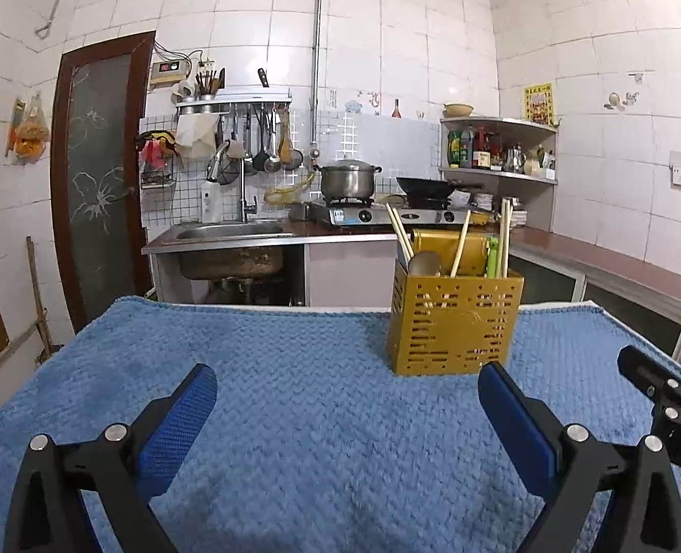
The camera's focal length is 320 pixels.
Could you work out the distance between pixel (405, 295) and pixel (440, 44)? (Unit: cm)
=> Best guess: 210.5 cm.
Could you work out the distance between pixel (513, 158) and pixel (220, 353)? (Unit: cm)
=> Best guess: 181.1 cm.
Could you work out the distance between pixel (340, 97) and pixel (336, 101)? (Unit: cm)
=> Best guess: 3.7 cm.
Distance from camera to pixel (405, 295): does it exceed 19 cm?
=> Yes.
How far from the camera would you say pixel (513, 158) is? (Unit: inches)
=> 61.1 in, roughly.
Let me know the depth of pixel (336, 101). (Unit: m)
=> 1.581 m from the camera.
